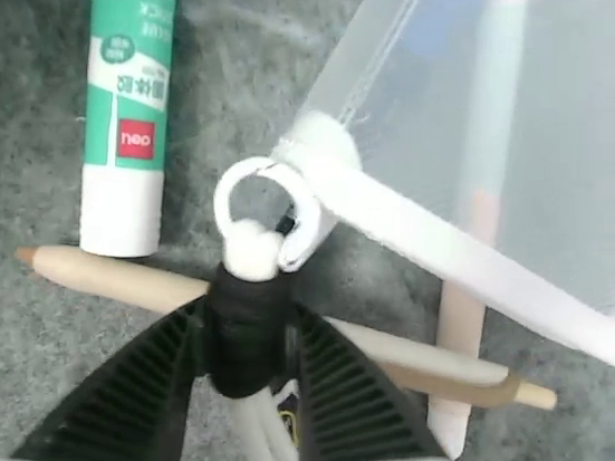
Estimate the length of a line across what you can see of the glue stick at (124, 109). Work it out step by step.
Actual size ≈ 1.9 cm
Endpoints: (86, 108), (165, 112)
Size in the image = √((165 − 86)² + (112 − 108)²) = 79 px
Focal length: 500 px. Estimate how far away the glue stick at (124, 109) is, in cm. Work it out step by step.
Distance = focal length × actual size ÷ size in the image = 500 × 1.9 ÷ 79 = 12.0 cm
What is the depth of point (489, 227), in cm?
14.9
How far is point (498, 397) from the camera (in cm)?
14.2
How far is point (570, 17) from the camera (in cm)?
14.4
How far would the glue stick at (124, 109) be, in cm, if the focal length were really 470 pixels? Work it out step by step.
Distance = focal length × actual size ÷ size in the image = 470 × 1.9 ÷ 79 = 11.3 cm
